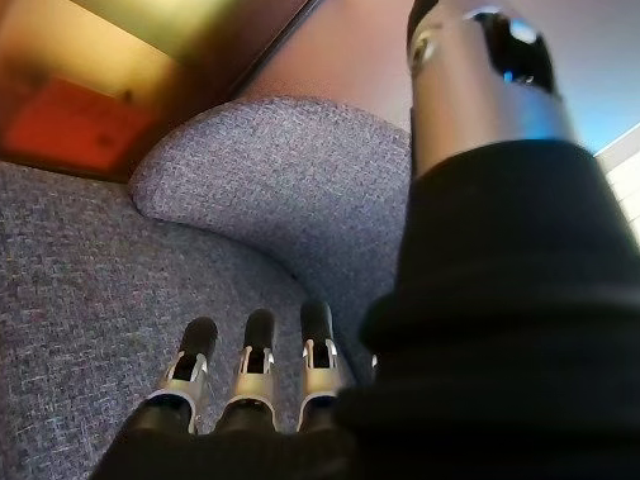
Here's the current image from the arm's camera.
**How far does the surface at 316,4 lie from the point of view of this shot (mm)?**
1033mm

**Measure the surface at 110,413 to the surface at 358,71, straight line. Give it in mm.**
919mm

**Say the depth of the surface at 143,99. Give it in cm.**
95.5cm

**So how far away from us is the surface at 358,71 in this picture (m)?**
0.992m

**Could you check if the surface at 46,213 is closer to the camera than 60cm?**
yes

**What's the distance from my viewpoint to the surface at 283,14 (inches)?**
39.8in

